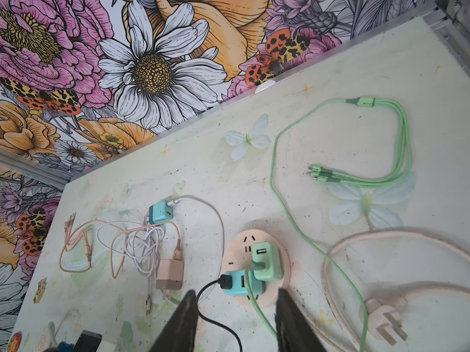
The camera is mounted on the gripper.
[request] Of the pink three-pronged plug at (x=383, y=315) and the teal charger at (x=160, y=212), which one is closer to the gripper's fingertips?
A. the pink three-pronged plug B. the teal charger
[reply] A
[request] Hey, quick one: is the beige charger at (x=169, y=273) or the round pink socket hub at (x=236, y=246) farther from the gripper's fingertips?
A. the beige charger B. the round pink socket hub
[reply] A
